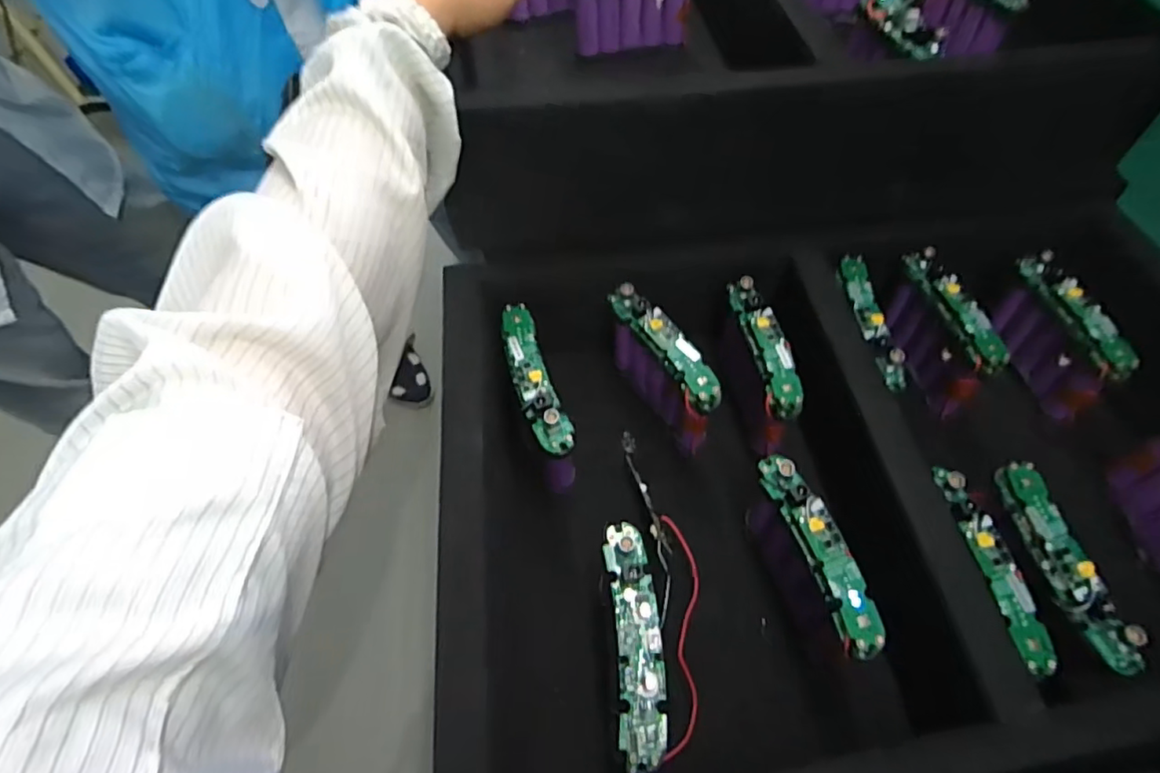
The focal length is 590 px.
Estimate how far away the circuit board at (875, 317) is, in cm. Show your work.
Edges: (844, 255), (902, 391)
True size ≈ 11.0 cm
Apparent size = sqrt((902 - 844)^2 + (391 - 255)^2) = 148 px
Distance from the camera = focal length * true size / apparent size = 590 * 11.0 / 148 = 43.9 cm
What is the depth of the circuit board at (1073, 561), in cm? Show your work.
Edges: (1001, 467), (1139, 674)
True size ≈ 14.3 cm
Apparent size = sqrt((1139 - 1001)^2 + (674 - 467)^2) = 249 px
Distance from the camera = focal length * true size / apparent size = 590 * 14.3 / 249 = 33.9 cm
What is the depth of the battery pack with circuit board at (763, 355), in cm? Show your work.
Edges: (729, 283), (781, 446)
True size ≈ 13.1 cm
Apparent size = sqrt((781 - 729)^2 + (446 - 283)^2) = 171 px
Distance from the camera = focal length * true size / apparent size = 590 * 13.1 / 171 = 45.2 cm
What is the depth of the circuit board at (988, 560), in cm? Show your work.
Edges: (951, 469), (1051, 678)
True size ≈ 13.1 cm
Apparent size = sqrt((1051 - 951)^2 + (678 - 469)^2) = 232 px
Distance from the camera = focal length * true size / apparent size = 590 * 13.1 / 232 = 33.3 cm
